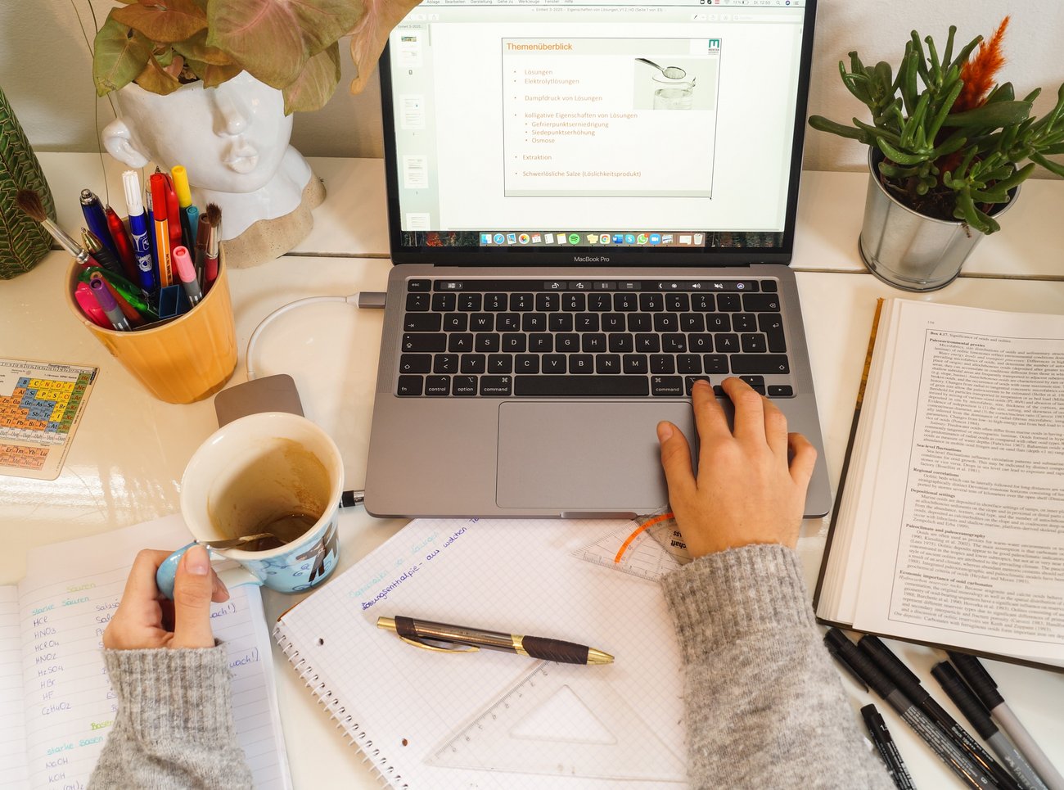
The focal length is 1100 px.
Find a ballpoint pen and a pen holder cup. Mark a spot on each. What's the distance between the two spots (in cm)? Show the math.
Ballpoint pen: at (489, 641), depth ≈ 63.5 cm
Pen holder cup: at (174, 344), depth ≈ 69.2 cm
Gap in the image plane ≈ 26.5 cm
Depth gap = 69.2 − 63.5 = 5.7 cm
Distance = √(gap in the image plane² + depth gap²) = √(26.5² + 5.7²) = 27.1 cm
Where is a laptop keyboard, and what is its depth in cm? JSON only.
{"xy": [591, 339], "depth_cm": 75.8}
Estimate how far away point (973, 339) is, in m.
0.751
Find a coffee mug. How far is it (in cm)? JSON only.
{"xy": [264, 499], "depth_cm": 67.4}
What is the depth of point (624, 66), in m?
0.745
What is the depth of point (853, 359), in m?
0.774
